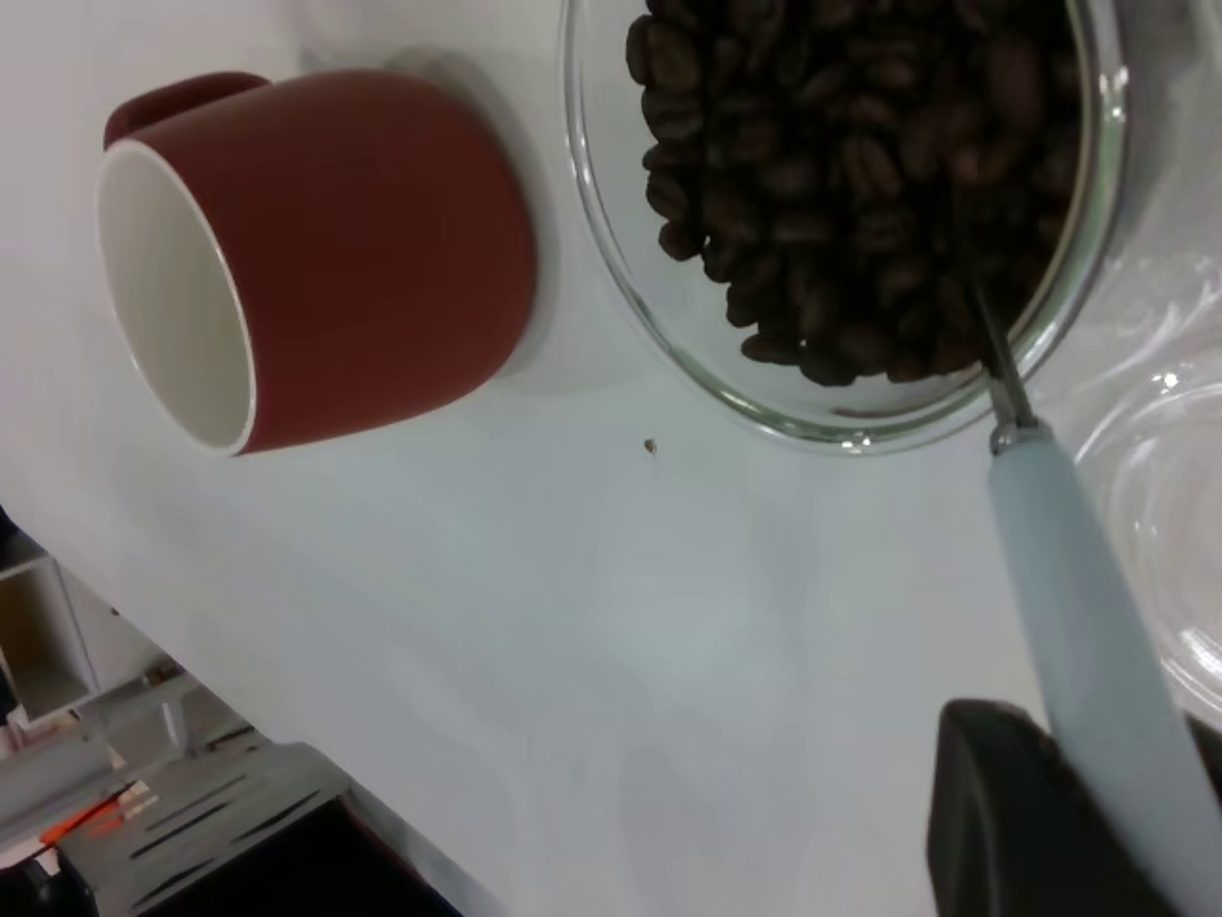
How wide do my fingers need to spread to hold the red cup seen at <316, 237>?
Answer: About 11.2 centimeters.
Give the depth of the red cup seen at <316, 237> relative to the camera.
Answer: It's about 26.8 centimeters away.
